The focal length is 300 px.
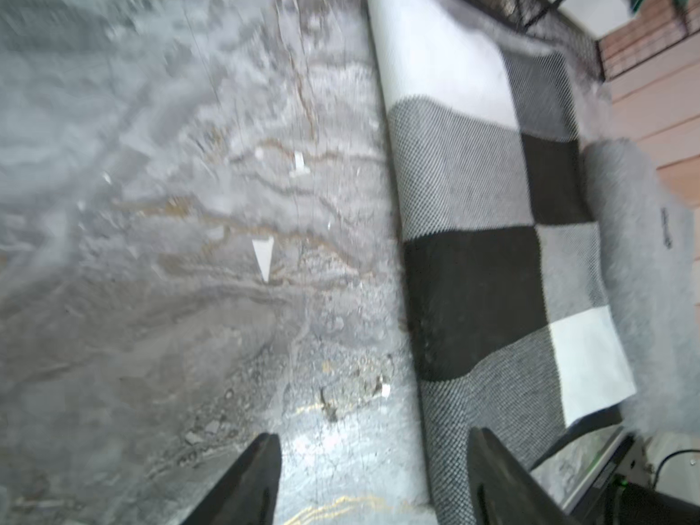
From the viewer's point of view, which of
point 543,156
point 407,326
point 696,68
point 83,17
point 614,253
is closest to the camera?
point 83,17

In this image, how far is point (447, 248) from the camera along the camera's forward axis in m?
0.169

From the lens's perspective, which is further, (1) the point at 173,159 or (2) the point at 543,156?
(2) the point at 543,156

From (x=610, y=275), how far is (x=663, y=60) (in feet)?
1.252

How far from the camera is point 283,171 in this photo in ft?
0.501

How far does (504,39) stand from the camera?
271mm

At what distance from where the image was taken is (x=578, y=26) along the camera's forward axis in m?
0.341

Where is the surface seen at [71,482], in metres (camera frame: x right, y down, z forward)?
(-0.089, 0.066, 0.104)

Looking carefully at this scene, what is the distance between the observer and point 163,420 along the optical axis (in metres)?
0.117

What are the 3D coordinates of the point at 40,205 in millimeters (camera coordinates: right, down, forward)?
(-102, -18, 110)

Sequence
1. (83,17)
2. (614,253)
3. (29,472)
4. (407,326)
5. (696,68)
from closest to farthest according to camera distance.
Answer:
1. (29,472)
2. (83,17)
3. (407,326)
4. (614,253)
5. (696,68)

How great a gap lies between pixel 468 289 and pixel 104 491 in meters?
0.177

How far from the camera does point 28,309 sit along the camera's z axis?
0.345ft

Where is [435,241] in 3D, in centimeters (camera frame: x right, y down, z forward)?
(4.8, -1.1, 16.4)

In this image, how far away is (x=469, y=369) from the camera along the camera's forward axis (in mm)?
166

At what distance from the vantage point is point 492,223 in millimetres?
196

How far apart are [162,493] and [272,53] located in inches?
7.24

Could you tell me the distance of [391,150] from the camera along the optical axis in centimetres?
18.8

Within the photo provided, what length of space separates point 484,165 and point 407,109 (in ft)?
0.222

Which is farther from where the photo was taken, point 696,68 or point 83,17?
point 696,68

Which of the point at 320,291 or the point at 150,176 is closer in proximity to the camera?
the point at 150,176

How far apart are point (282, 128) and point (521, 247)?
0.175 m

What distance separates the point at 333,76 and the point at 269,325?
13.3cm
